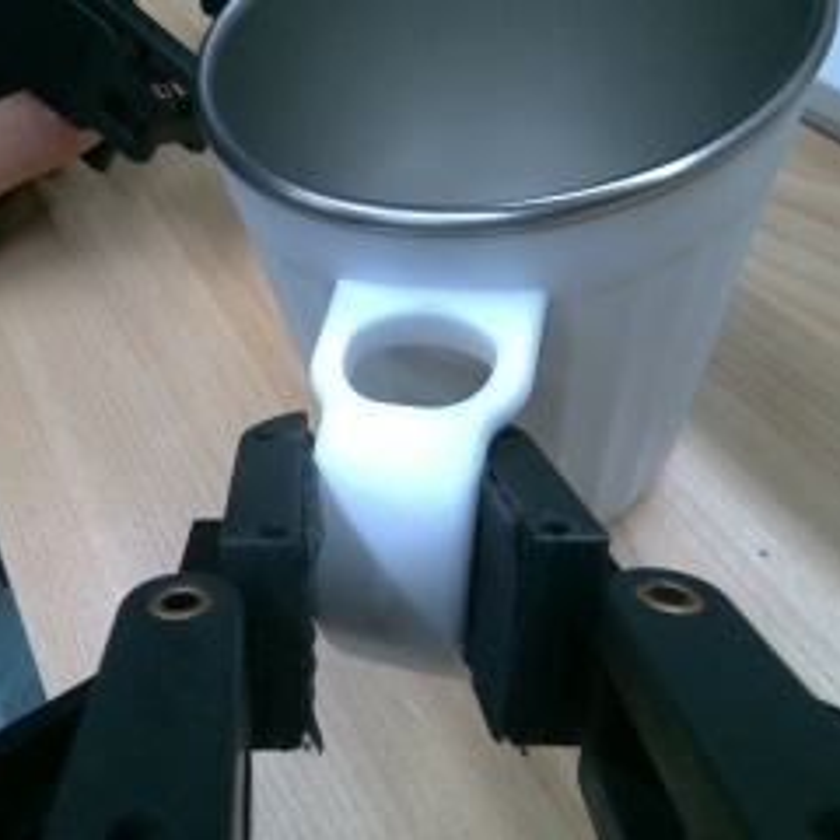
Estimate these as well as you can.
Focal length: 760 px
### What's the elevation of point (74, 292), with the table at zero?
0.0 cm.

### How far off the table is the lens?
16.5 cm.

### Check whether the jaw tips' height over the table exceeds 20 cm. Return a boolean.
False.

